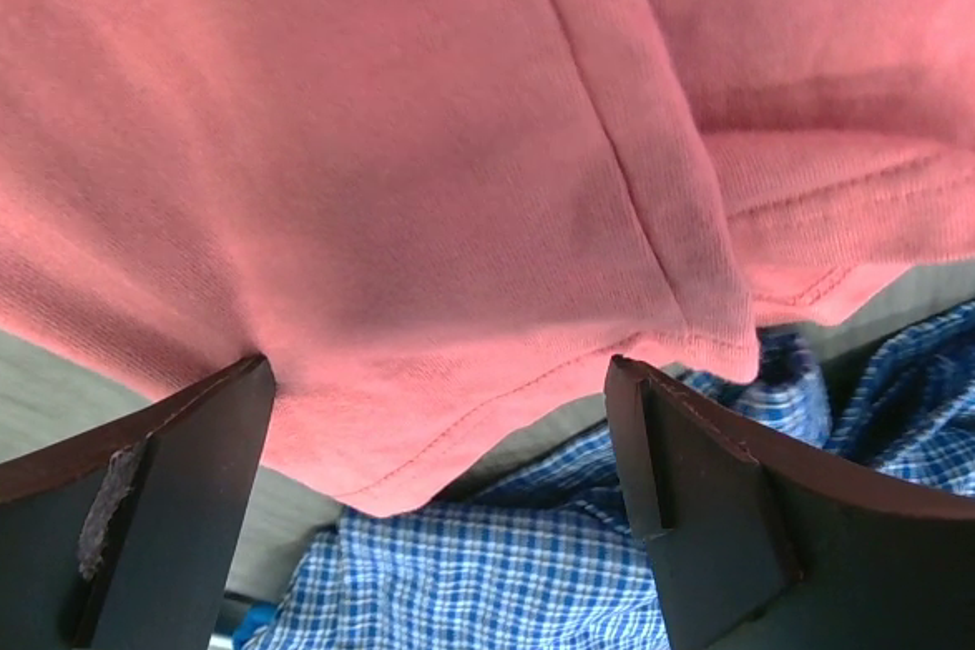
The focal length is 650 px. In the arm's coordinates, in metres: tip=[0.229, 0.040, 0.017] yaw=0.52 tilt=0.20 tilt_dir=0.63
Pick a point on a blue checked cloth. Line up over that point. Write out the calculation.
Blue checked cloth: at (515, 587)
Going straight down, the gripper lands at: (431, 362)
Error right in the image ≈ 0.021 m
Error up in the image ≈ -0.089 m
Image right, in the arm's axes = (cos(yaw), sin(yaw)) = (cos(0.52), sin(0.52)) = (0.868, 0.497)
Image up, in the arm's axes = (-sin(yaw), cos(yaw)) = (-0.497, 0.868)
Move = error right × image right + error up × image up = 0.021 × (0.868, 0.497) + (-0.089) × (-0.497, 0.868) = (0.062, -0.067) m
Goal = tip + move = (0.229, 0.040) + (0.062, -0.067) = (0.291, -0.027) m
Distance to move = √(0.062² + (-0.067)²) = 0.091 m
Lined up to begin with (within 0.02 m)? 0.091 ≥ 0.02, so no
